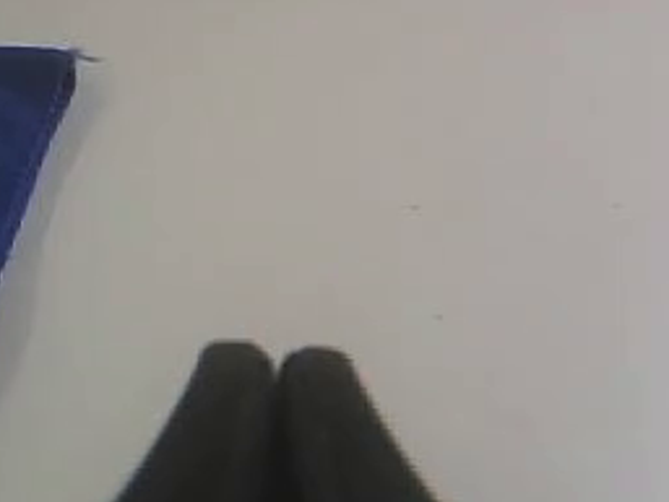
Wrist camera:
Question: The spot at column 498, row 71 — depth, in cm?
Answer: 46.5 cm.

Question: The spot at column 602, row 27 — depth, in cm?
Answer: 49.0 cm.

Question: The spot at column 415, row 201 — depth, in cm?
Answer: 40.8 cm.

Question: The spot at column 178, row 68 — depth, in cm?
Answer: 46.2 cm.

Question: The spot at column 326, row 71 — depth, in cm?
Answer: 46.3 cm.

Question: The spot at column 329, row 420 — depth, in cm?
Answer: 10.3 cm.

